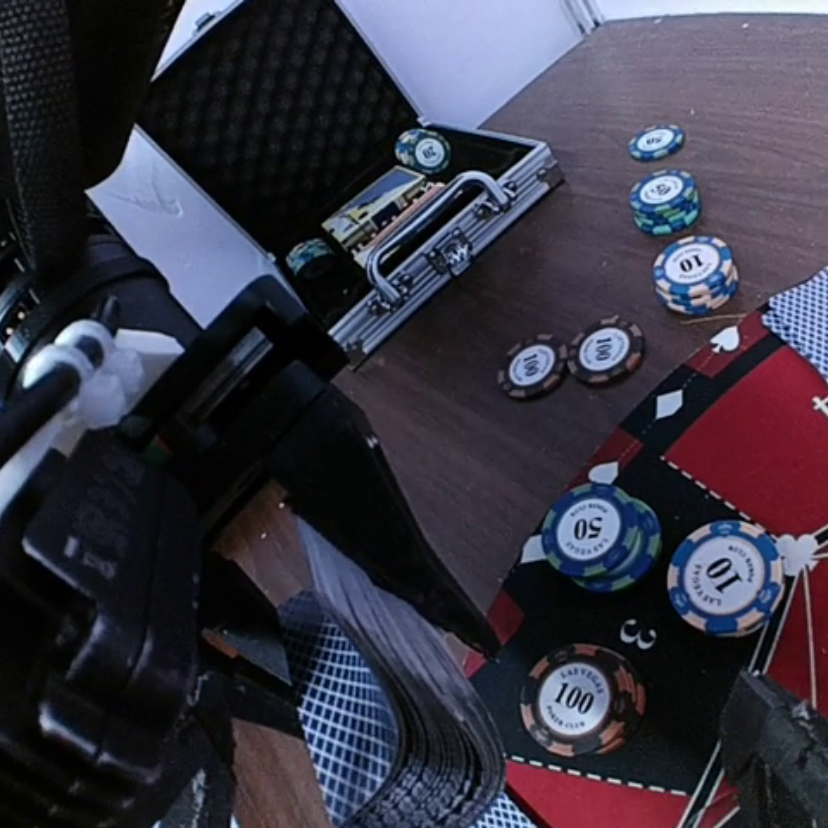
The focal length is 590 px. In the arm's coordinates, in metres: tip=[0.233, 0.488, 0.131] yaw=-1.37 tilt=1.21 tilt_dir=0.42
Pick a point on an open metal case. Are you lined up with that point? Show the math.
Open metal case: pixel (432, 233)
Where the gripper would land, going straight down: (483, 722)
Offset right in the picture ≈ -0.072 m
Offset up in the picture ≈ 0.313 m
Picture right, in the arm's axes = (cos(yaw), sin(yaw)) = (cos(-1.37), sin(-1.37)) = (0.199, -0.980)
Picture up, in the arm's axes = (-sin(yaw), cos(yaw)) = (0.980, 0.199)
Move = offset right × picture right + offset up × picture up = -0.072 × (0.199, -0.980) + 0.313 × (0.980, 0.199) = (0.292, 0.133) m
New position = tip + move = (0.233, 0.488) + (0.292, 0.133) = (0.525, 0.621) m
Distance to move = √(0.292² + 0.133²) = 0.321 m
Lined up (within 0.02 m)? 0.321 ≥ 0.02, so no
